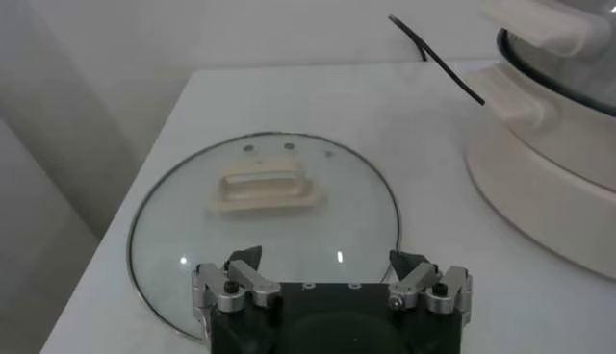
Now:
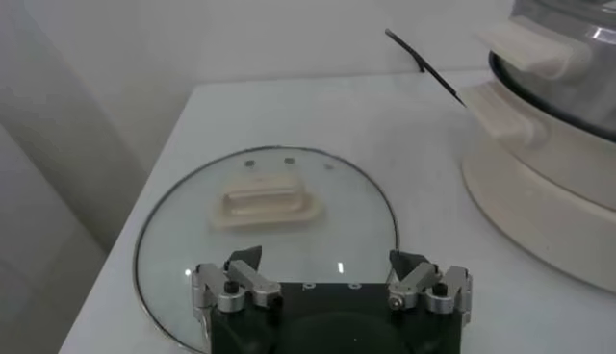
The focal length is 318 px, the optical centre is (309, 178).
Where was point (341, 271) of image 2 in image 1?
[340, 261]
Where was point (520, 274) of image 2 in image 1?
[525, 262]
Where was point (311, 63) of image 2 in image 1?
[311, 50]
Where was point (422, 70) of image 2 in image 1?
[424, 59]
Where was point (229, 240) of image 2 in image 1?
[227, 225]
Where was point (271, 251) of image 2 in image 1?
[271, 239]
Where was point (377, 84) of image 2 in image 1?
[379, 71]
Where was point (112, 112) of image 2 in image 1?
[106, 97]
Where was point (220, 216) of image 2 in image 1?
[218, 201]
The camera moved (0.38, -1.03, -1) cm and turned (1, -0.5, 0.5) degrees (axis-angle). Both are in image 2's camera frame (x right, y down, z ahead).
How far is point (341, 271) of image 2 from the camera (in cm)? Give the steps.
Match in image 1: (340, 261)
Lens distortion: small
With the camera's turn undone = (340, 261) rotated by (-1, 0.5, -0.5) degrees = (344, 267)
Shift in y = 267 - 271 = -4 px, too small to triangulate
Depth by eye: about 31.1 cm
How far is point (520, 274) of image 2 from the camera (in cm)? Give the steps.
Match in image 1: (525, 262)
Lens distortion: small
With the camera's turn undone = (525, 262) rotated by (-1, 0.5, -0.5) degrees = (531, 267)
Shift in x = 531 - 520 = 11 px
Pixels from centre = 531 - 309 = 222 px
Depth = (focal length * move right - pixels from centre * move ahead) / shift = (318 * 0.38 - 222 * (-1)) / 11 = (120.84 - (-222)) / 11 = 342.84 / 11 = 31.2 cm
